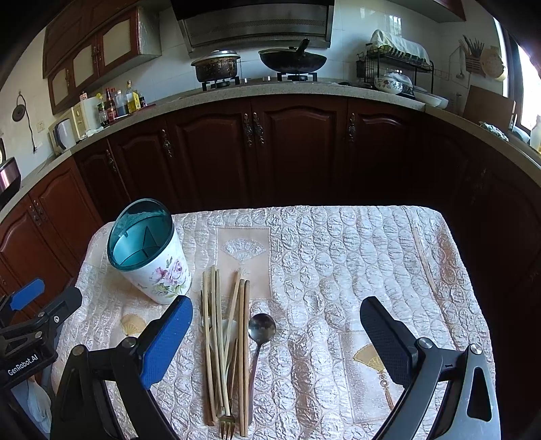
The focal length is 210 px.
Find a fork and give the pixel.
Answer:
(227, 425)

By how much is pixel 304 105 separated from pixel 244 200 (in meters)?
0.56

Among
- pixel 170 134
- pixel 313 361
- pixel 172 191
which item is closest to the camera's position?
pixel 313 361

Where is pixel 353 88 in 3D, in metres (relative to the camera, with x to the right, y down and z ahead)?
(0.326, -0.613, 0.627)

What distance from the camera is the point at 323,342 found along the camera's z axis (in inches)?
10.11

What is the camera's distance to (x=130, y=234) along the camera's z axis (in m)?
0.30

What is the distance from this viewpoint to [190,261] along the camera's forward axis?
1.239ft

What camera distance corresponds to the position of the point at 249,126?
0.79 m

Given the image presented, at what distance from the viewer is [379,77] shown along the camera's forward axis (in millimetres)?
736

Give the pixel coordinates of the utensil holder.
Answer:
[148,252]

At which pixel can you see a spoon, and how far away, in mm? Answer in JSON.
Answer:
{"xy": [260, 330], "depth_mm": 266}

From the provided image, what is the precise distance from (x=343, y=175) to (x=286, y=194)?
0.968ft

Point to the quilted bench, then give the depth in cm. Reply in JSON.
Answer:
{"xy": [355, 257], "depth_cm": 34.8}

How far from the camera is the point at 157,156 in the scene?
86.9cm

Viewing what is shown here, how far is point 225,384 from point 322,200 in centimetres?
96.8

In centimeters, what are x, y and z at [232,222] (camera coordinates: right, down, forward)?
(-7.5, -3.4, 38.6)

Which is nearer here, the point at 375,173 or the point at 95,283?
the point at 95,283

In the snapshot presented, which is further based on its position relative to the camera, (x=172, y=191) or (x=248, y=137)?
(x=172, y=191)

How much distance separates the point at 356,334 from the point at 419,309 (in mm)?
119

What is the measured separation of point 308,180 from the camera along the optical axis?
3.161 feet

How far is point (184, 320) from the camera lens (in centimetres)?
9.8
